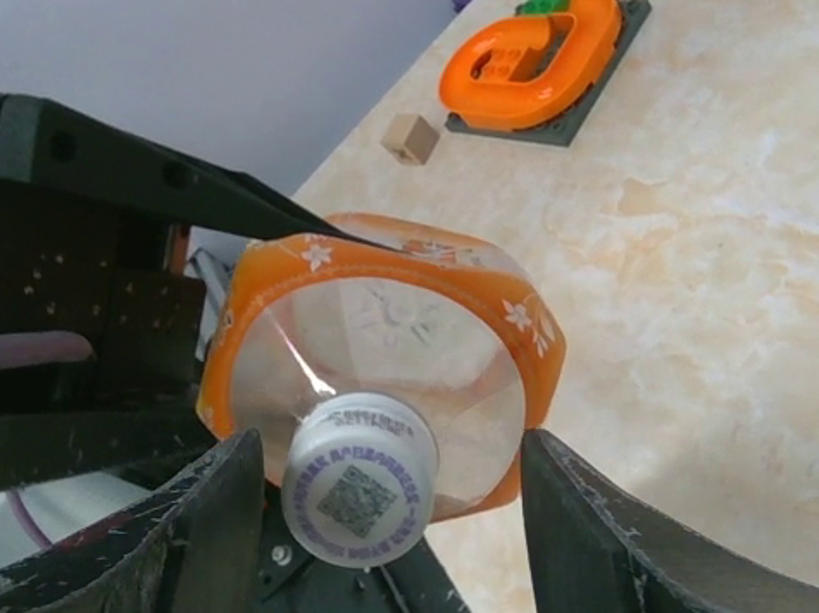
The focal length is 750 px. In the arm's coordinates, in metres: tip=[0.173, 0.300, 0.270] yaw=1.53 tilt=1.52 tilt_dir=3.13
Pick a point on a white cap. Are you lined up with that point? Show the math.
White cap: pixel (364, 446)
Where the gripper would land if lowered vertically: (392, 441)
Gap right in the image ≈ 0.001 m
Gap up in the image ≈ -0.006 m
Image right, in the arm's axes = (cos(yaw), sin(yaw)) = (cos(1.53), sin(1.53)) = (0.041, 0.999)
Image up, in the arm's axes = (-sin(yaw), cos(yaw)) = (-0.999, 0.041)
Move = gap right × image right + gap up × image up = 0.001 × (0.041, 0.999) + (-0.006) × (-0.999, 0.041) = (0.006, 0.001) m
Target = tip + move = (0.173, 0.300) + (0.006, 0.001) = (0.179, 0.301) m
Length of the move = √(0.006² + 0.001²) = 0.006 m
Lined up (within 0.02 m)? 0.006 < 0.02, so yes
